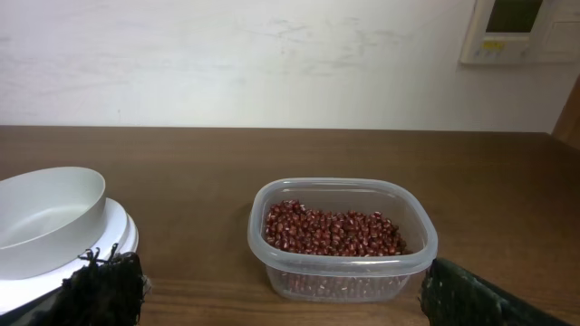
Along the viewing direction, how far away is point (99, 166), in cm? approx. 48.5 centimeters
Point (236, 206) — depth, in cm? approx. 39.6 centimeters
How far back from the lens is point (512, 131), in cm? approx. 63.1 centimeters
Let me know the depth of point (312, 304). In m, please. approx. 0.270 meters
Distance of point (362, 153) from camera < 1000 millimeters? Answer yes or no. yes
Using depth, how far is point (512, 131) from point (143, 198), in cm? approx. 73.3 centimeters
